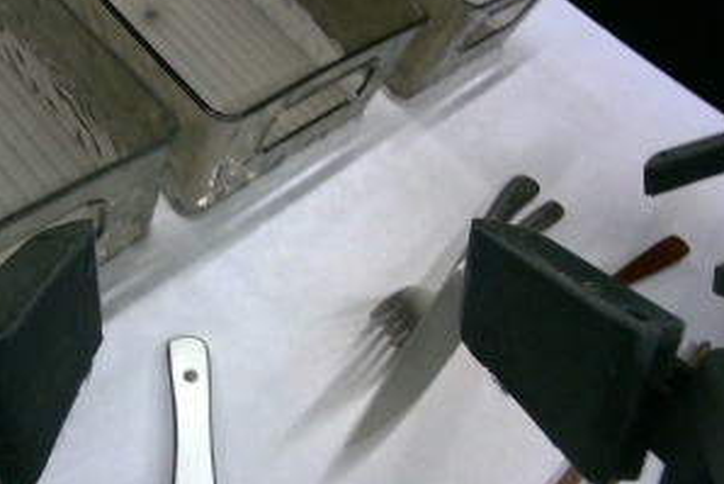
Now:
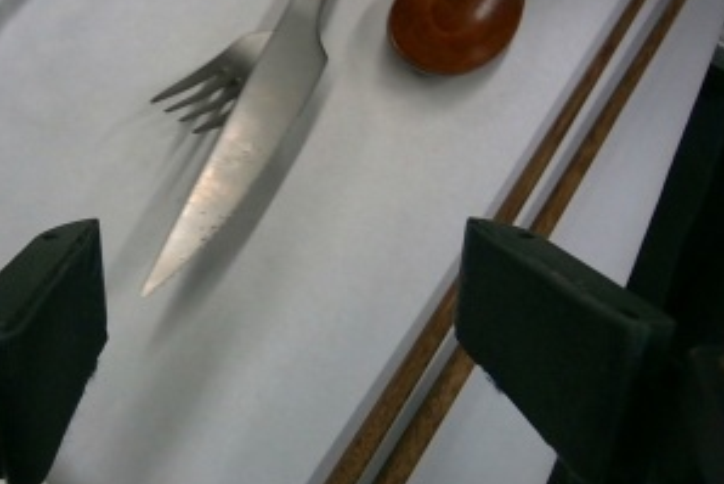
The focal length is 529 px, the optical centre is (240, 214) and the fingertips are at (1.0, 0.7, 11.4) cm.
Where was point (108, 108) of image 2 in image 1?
[315, 304]
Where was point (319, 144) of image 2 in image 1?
[448, 379]
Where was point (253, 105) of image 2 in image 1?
[423, 340]
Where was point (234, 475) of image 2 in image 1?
out of view
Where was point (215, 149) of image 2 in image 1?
[392, 361]
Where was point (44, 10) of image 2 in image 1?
[286, 225]
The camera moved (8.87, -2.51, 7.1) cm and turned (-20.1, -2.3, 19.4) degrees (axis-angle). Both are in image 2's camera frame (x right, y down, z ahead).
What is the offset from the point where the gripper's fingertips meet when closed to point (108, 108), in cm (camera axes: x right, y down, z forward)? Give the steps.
Match in image 1: (315, 304)
Lens distortion: small
Corrected for the turn = (315, 304) rotated by (20.1, 2.3, -19.4) degrees = (332, 85)
Disparity in x = 332 - 108 = 224 px
Pixels from centre = 332 - 240 = 92 px
Depth = (focal length · move right - pixels from centre · move ahead) / disparity = (529 · 8.87 - 92 · 7.1) / 224 = (4692.23 - 653.2) / 224 = 4039.03 / 224 = 18.0 cm
Right of the camera = (x - centre x) · depth / focal length = (108 - 240) · 18.0 / 529 = -4.5 cm
Down from the camera = (y - centre y) · depth / focal length = (108 - 214) · 18.0 / 529 = -3.6 cm
Offset = (right, down, depth) - fingertips = (-4.5, -3.6, 18.0) - (1.0, 0.7, 11.4) = (-5.5, -4.3, 6.6) cm
Between the fingers? no
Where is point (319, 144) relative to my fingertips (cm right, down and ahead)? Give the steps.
Match in image 1: (448, 379)
Lens distortion: small
Corrected for the turn = (448, 379) rotated by (20.1, 2.3, -19.4) degrees = (480, 112)
Disparity in x = 480 - 319 = 161 px
Pixels from centre = 480 - 240 = 240 px
Depth = (focal length · move right - pixels from centre · move ahead) / disparity = (529 · 8.87 - 240 · 7.1) / 161 = (4692.23 - 1704) / 161 = 2988.23 / 161 = 18.6 cm
Right of the camera = (x - centre x) · depth / focal length = (319 - 240) · 18.6 / 529 = 2.8 cm
Down from the camera = (y - centre y) · depth / focal length = (144 - 214) · 18.6 / 529 = -2.5 cm
Offset = (right, down, depth) - fingertips = (2.8, -2.5, 18.6) - (1.0, 0.7, 11.4) = (1.8, -3.2, 7.2) cm
Between the fingers? no
